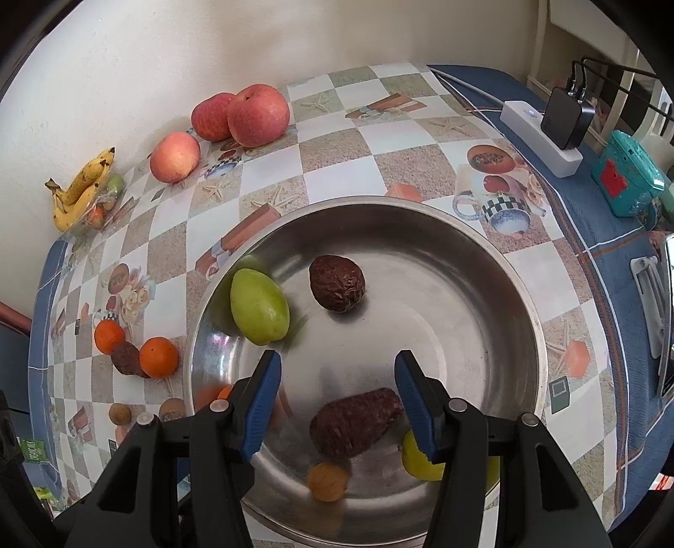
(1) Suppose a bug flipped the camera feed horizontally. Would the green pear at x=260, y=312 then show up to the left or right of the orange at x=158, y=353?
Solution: Left
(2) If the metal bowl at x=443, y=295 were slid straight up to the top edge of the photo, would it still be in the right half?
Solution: Yes
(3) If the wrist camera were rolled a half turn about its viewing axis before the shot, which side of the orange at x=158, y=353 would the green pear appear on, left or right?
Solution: Left
